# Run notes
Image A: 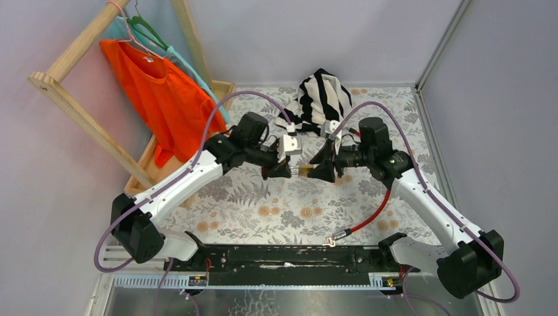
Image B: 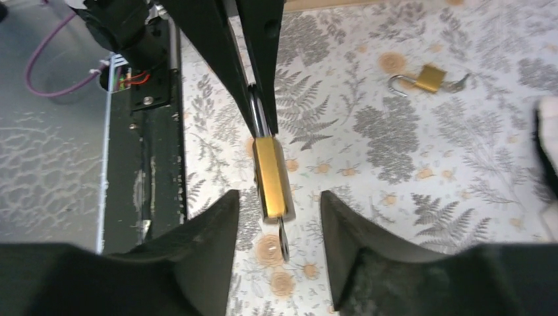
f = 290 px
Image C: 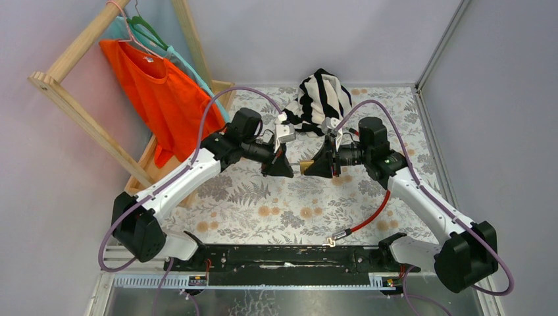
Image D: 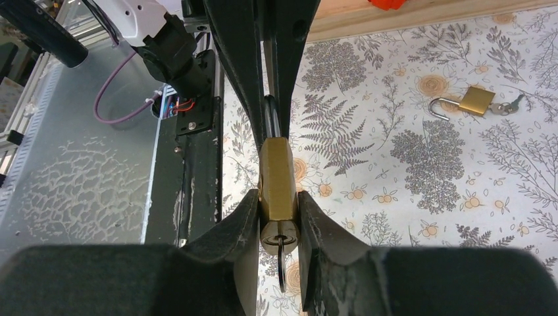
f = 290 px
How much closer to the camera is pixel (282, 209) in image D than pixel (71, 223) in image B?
12.0 inches
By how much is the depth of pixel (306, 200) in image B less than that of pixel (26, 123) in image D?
12.0 inches
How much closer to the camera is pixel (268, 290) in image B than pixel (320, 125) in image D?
3.7 inches
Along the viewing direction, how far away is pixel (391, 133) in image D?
15.6 inches
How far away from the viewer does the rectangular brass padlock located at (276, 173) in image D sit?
4.7 inches
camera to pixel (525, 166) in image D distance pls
13.0 inches
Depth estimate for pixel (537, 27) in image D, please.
15.9 inches
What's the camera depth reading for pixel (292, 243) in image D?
4.9 inches
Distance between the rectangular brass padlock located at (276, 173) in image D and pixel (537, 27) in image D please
19.9 inches
